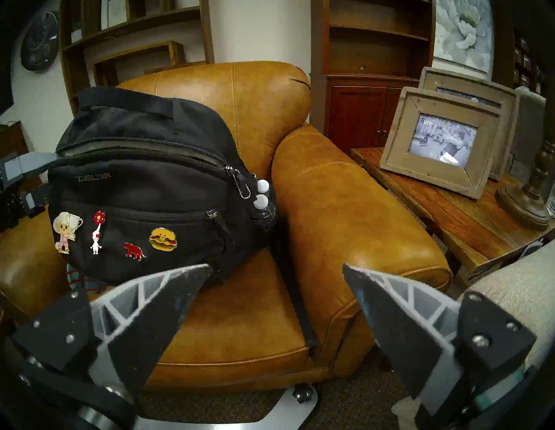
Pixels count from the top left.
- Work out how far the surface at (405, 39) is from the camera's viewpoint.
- Approximately 137.2 centimetres.
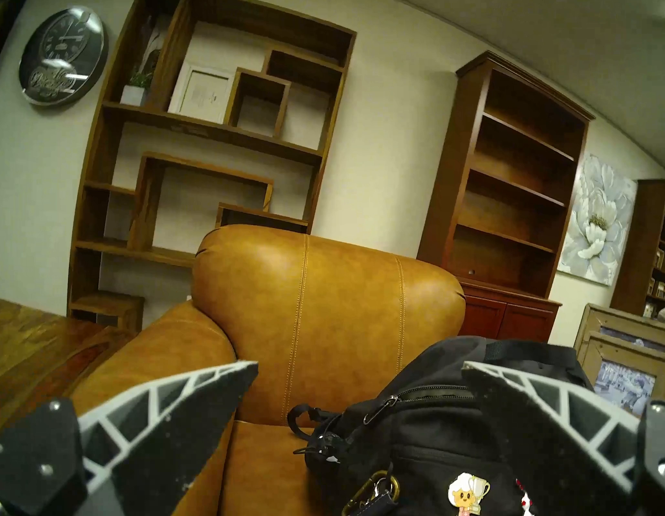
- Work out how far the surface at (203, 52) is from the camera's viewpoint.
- Approximately 162.8 centimetres.
